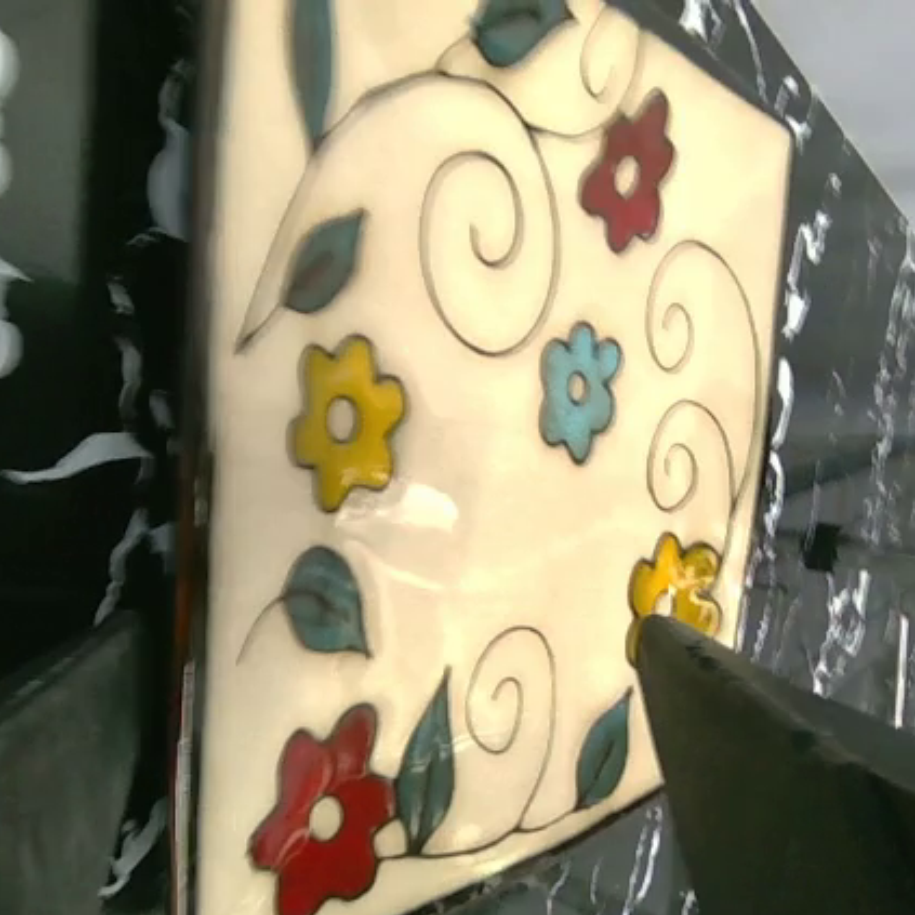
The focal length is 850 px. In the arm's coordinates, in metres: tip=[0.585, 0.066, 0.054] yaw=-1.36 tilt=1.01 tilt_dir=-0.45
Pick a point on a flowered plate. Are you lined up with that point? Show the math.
Flowered plate: at (492, 239)
Spot straight below the gripper: (320, 614)
Gap right in the image: about 0.048 m
Gap up in the image: about 0.079 m
Image right, in the arm's axes = (cos(yaw), sin(yaw)) = (cos(-1.36), sin(-1.36)) = (0.209, -0.978)
Image up, in the arm's axes = (-sin(yaw), cos(yaw)) = (0.978, 0.209)
Move = gap right * image right + gap up * image up = 0.048 * (0.209, -0.978) + 0.079 * (0.978, 0.209) = (0.087, -0.030) m
New position = tip + move = (0.585, 0.066) + (0.087, -0.030) = (0.672, 0.036) m
Length of the move = sqrt(0.087^2 + (-0.030)^2) = 0.092 m
Lined up (within 0.02 m)? 0.092 >= 0.02, so no
